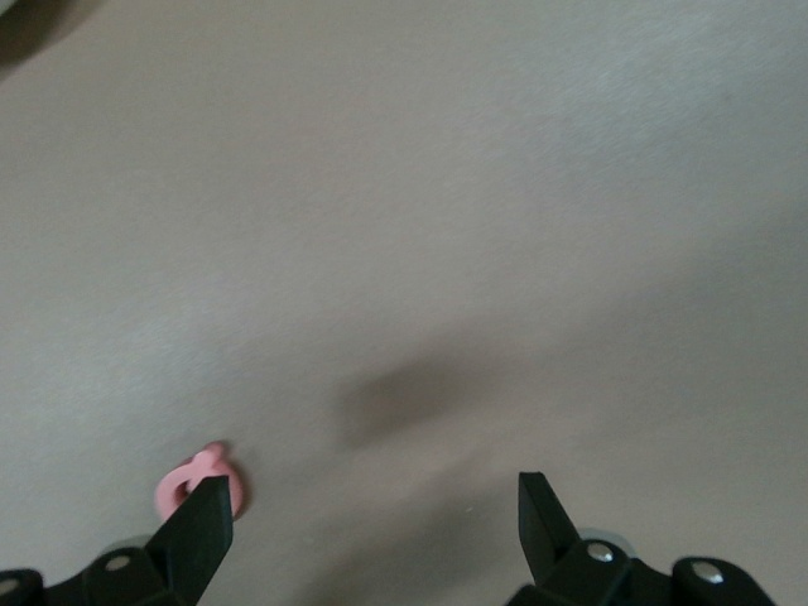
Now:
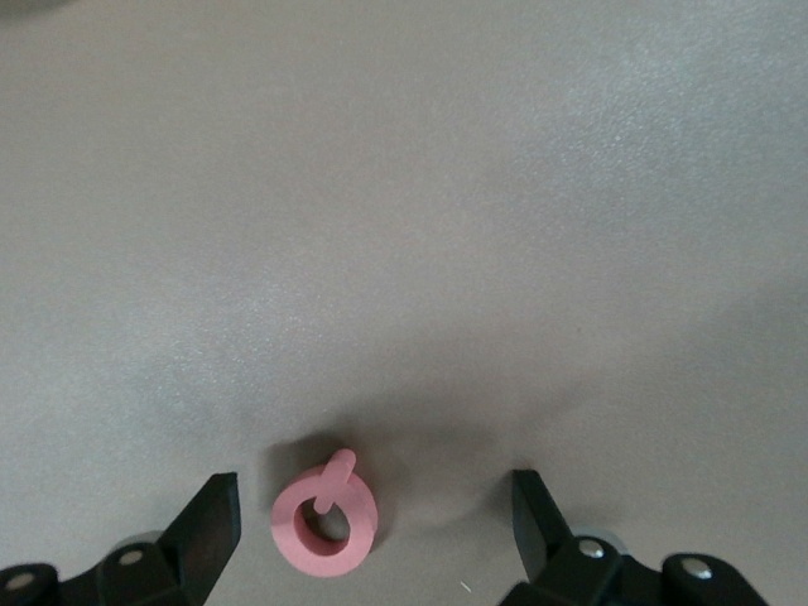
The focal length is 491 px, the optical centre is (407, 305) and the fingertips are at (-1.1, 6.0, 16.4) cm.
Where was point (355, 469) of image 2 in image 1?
[222, 456]
